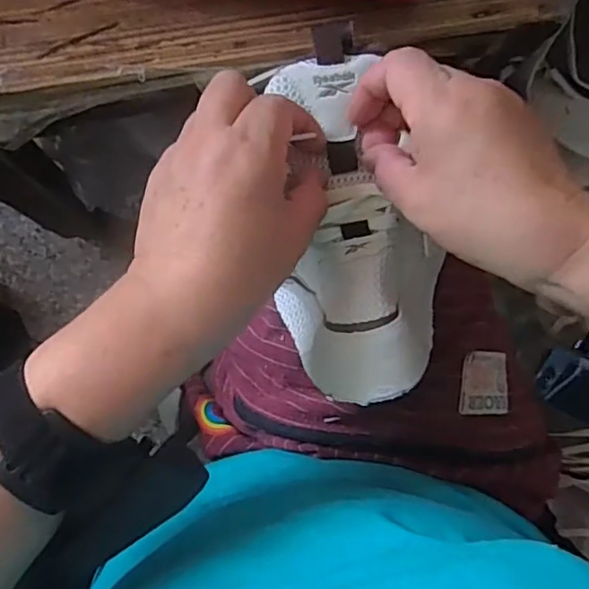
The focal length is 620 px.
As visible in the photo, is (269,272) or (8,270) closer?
(269,272)

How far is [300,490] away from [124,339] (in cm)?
14.2

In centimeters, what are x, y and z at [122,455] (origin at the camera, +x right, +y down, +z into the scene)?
(-7.4, 7.0, 27.3)

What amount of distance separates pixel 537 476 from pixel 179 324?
271 millimetres

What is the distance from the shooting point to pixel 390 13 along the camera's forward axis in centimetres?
37.3

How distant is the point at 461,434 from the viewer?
0.385 metres

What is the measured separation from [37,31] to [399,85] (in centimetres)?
21.6

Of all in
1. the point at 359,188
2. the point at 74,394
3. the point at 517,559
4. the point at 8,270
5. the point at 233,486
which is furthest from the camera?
the point at 8,270

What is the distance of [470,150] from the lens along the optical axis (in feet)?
0.854

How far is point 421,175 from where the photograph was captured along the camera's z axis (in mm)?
284

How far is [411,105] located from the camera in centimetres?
27.8

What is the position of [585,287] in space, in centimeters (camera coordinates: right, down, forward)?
(12.2, -0.3, 25.6)

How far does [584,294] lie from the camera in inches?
10.13

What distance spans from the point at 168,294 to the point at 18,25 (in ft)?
0.686

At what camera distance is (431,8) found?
376 mm

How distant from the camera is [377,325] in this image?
31.8 centimetres

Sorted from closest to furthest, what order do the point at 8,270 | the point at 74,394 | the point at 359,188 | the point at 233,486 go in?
the point at 74,394, the point at 359,188, the point at 233,486, the point at 8,270

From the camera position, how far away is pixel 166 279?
0.266 m

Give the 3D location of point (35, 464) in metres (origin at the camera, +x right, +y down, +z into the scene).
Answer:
(-0.103, 0.067, 0.250)

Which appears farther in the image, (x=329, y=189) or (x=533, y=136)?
(x=329, y=189)

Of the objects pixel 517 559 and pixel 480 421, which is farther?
pixel 480 421

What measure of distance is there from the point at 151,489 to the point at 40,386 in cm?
7.0

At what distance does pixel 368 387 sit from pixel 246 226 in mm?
106
